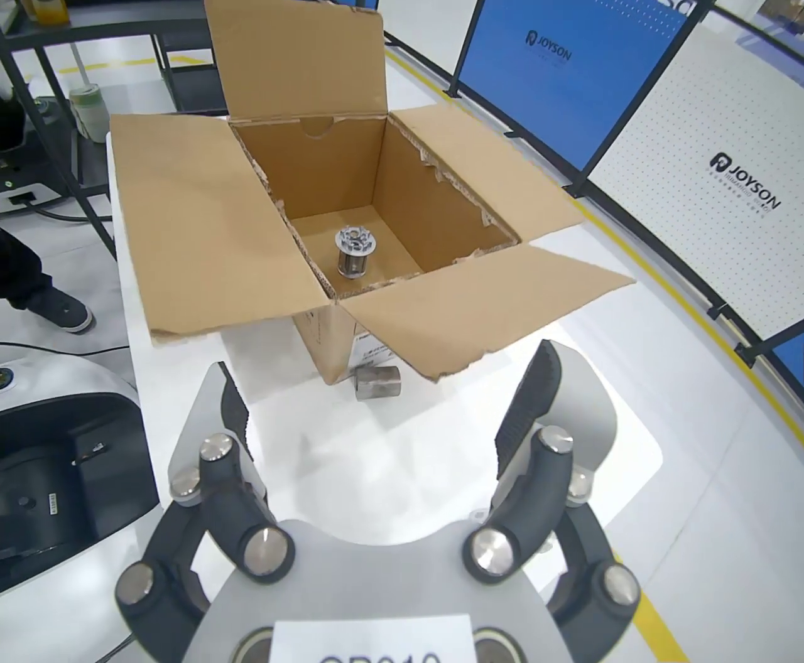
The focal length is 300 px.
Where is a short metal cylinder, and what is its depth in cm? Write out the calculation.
Pixel: (376, 383)
Edges: (354, 384), (400, 378)
Size in the image = √((400 − 354)² + (384 − 378)²) = 46 px
Real size ≈ 5.4 cm
Distance = focal length × real size ÷ size in the image = 300 × 5.4 ÷ 46 = 35.2 cm
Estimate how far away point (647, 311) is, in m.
1.556
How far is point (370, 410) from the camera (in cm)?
36.5
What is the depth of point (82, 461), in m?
0.576
